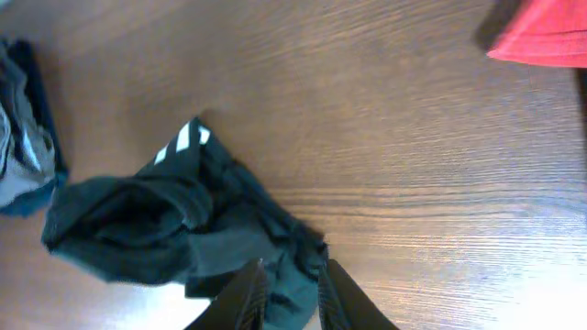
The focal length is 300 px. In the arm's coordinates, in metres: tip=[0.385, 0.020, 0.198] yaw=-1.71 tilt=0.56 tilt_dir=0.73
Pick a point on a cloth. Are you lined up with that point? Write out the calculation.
Cloth: pixel (171, 224)
Going straight down, the gripper lands at: (385, 186)
Offset right in the picture ≈ -0.181 m
Offset up in the picture ≈ -0.037 m
Picture right, in the arm's axes = (cos(yaw), sin(yaw)) = (cos(-1.71), sin(-1.71)) = (-0.139, -0.990)
Picture up, in the arm's axes = (-sin(yaw), cos(yaw)) = (0.990, -0.139)
Move = offset right × picture right + offset up × picture up = -0.181 × (-0.139, -0.990) + (-0.037) × (0.990, -0.139) = (-0.011, 0.184) m
New position = tip + move = (0.385, 0.020) + (-0.011, 0.184) = (0.374, 0.204) m
Distance to move = √((-0.011)² + 0.184²) = 0.184 m
Lined up (within 0.02 m)? 0.184 ≥ 0.02, so no
